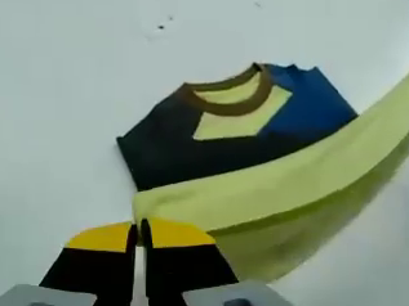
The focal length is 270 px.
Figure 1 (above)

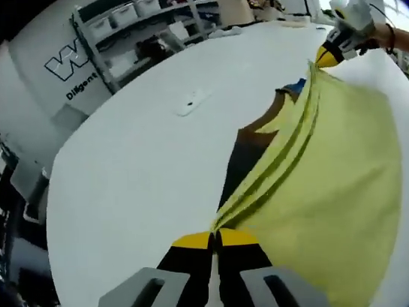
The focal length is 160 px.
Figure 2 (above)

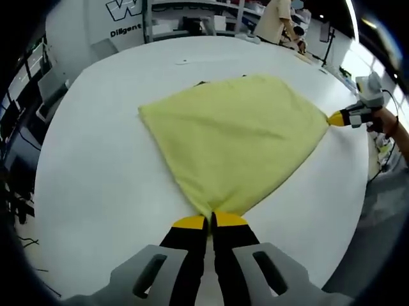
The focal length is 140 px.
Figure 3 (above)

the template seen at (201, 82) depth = 25.5 centimetres
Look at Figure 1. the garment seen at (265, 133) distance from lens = 32.6 centimetres
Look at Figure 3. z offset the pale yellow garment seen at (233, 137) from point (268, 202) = 3.7 centimetres
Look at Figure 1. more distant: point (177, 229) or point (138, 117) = point (138, 117)
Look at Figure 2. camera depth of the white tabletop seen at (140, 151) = 25.8 centimetres
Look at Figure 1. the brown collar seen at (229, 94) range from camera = 35.1 centimetres
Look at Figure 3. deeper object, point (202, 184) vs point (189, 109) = point (189, 109)
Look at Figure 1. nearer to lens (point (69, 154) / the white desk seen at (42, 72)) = point (69, 154)
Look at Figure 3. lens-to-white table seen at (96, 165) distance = 14.1 centimetres
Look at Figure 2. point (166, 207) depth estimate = 17.2 centimetres
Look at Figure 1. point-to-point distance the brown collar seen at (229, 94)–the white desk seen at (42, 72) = 26.7 centimetres
